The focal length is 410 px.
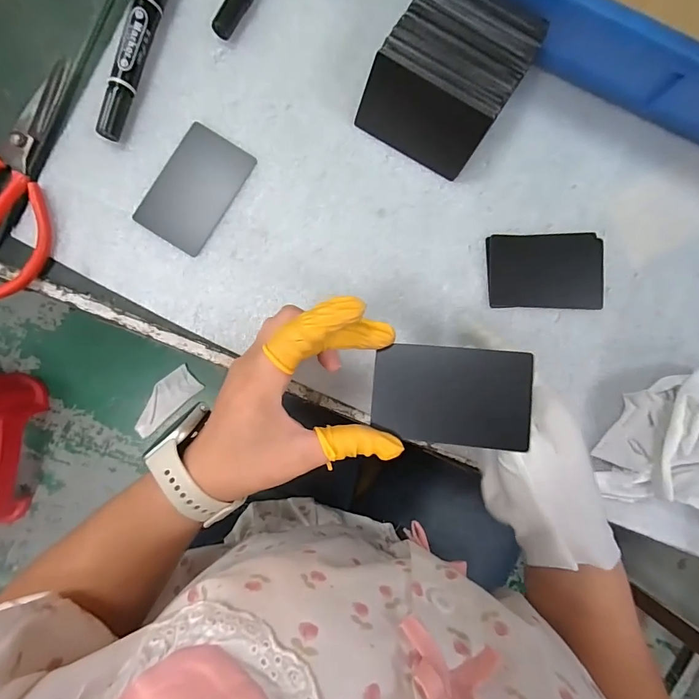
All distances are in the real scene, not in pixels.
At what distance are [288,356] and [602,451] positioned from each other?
24.8cm

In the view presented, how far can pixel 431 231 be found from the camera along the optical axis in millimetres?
307

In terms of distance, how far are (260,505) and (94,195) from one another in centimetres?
29.3

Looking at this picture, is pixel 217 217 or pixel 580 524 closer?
pixel 580 524

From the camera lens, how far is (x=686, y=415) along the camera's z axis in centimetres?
27.4

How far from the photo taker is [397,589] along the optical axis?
20.4 centimetres

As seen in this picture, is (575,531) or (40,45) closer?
(575,531)

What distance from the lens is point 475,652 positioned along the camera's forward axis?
0.617 feet

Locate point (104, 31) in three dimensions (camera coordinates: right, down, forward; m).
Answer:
(-0.177, -0.229, 0.289)

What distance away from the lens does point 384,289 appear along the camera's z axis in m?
0.303

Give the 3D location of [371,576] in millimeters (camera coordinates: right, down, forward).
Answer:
(10, 114, 206)

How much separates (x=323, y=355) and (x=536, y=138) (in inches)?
9.18

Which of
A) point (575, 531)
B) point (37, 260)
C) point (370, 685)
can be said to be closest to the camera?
point (370, 685)

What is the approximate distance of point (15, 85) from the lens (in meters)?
0.283

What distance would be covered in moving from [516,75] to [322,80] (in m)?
0.134

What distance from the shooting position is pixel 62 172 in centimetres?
28.1

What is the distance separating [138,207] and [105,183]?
1.05 inches

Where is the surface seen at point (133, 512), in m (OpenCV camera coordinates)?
(-0.123, 0.092, 0.228)

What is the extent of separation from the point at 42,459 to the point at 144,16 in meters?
1.067

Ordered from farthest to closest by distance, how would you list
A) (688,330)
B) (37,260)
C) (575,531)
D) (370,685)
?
(688,330) → (37,260) → (575,531) → (370,685)

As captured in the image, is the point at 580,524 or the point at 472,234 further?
the point at 472,234

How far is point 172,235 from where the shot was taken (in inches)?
11.40

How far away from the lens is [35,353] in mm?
989
